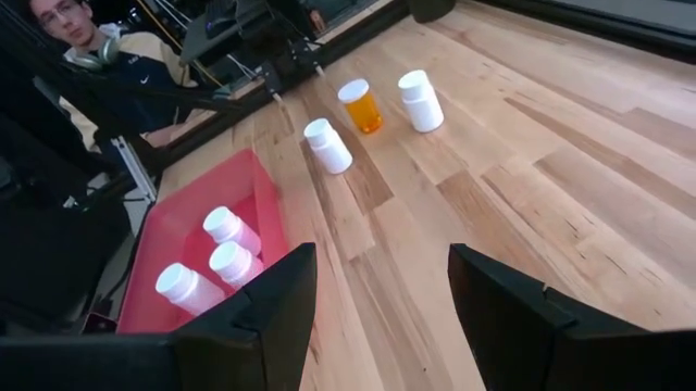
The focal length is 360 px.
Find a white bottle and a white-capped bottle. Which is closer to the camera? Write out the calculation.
White bottle: at (327, 146), depth ≈ 45.8 cm
White-capped bottle: at (237, 266), depth ≈ 36.1 cm
Depths: 36.1 < 45.8
Closer to the camera: white-capped bottle
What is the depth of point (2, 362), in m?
0.037
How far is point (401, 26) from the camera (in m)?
0.719
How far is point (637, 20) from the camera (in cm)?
40.0
